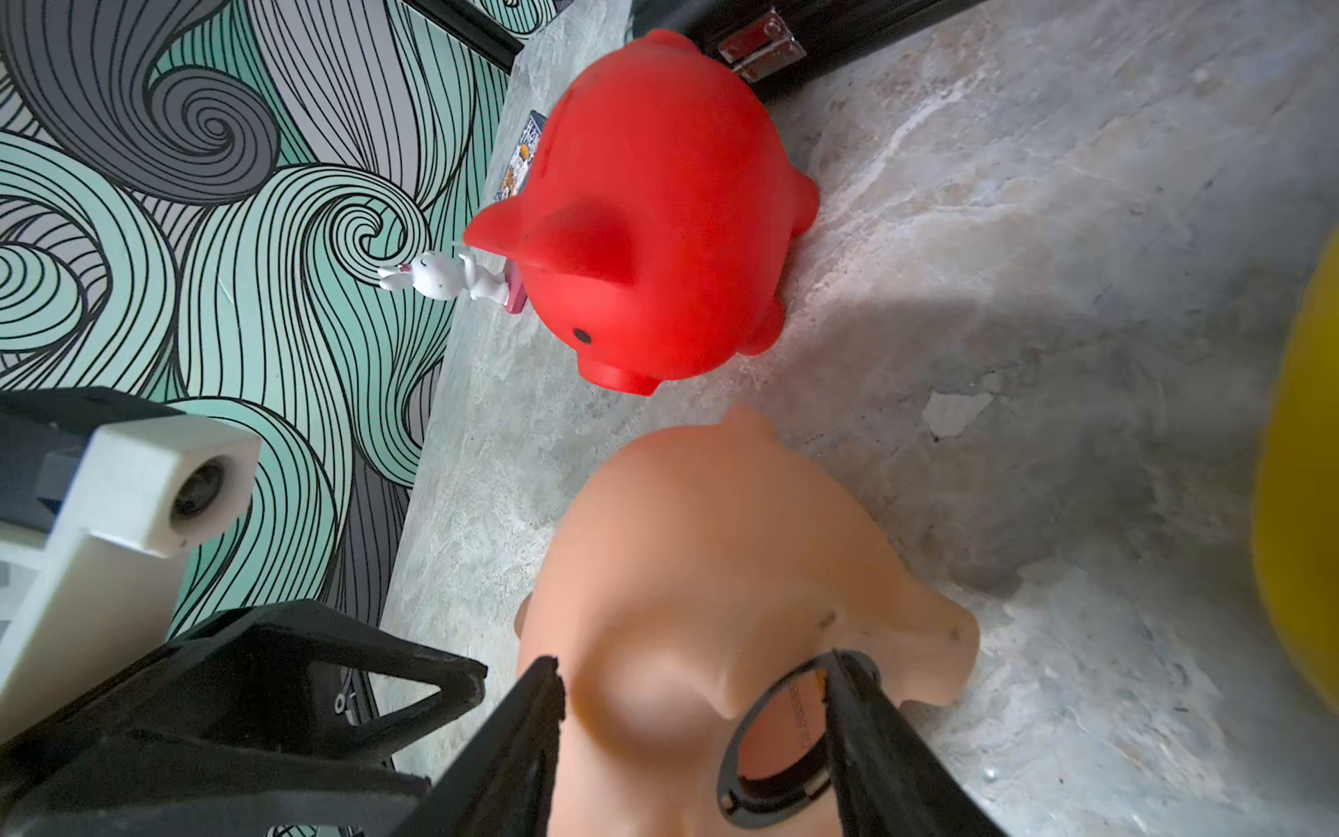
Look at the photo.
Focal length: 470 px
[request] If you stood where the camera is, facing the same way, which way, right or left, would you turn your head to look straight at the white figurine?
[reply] left
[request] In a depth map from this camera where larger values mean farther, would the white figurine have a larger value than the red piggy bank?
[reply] yes
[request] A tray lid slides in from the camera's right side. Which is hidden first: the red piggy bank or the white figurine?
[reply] the red piggy bank
